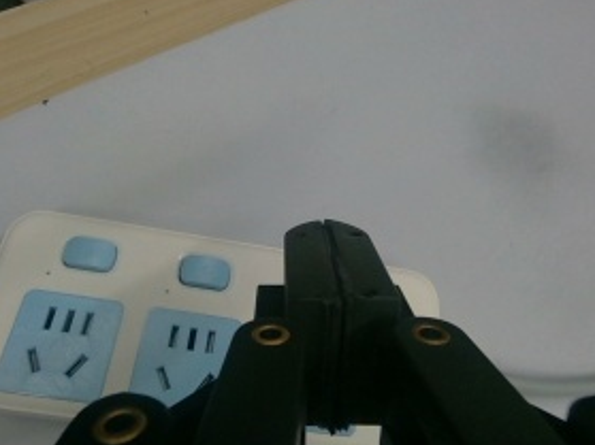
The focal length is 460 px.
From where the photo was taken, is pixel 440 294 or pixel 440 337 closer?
pixel 440 337

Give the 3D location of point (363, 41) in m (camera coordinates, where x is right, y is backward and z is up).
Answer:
(0.041, -0.290, 0.112)

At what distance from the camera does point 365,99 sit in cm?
26.9

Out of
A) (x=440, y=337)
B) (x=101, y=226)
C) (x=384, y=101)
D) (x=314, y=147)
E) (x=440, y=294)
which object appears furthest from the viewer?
(x=384, y=101)

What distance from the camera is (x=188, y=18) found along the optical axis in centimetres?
30.2

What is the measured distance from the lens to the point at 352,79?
0.898 feet

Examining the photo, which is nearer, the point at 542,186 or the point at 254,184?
the point at 254,184

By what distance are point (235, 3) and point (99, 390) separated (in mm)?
267

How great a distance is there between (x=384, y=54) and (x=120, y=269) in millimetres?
209

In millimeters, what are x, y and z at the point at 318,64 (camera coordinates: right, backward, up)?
(12, -274, 93)

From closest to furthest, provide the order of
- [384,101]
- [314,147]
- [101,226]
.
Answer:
[101,226] → [314,147] → [384,101]

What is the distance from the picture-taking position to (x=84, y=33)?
0.921 feet

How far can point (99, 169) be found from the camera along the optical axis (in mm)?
217

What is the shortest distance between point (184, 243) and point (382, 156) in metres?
0.125

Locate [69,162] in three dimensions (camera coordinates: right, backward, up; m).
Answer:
(-0.108, -0.215, 0.028)

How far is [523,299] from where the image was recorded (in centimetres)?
22.8

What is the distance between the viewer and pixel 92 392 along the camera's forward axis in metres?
0.145

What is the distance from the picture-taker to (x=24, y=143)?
215 mm

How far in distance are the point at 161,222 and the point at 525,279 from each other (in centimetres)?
17.9

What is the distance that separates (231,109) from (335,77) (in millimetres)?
67

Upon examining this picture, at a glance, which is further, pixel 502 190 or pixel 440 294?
pixel 502 190

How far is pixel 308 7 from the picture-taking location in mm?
296

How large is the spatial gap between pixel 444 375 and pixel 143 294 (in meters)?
0.124
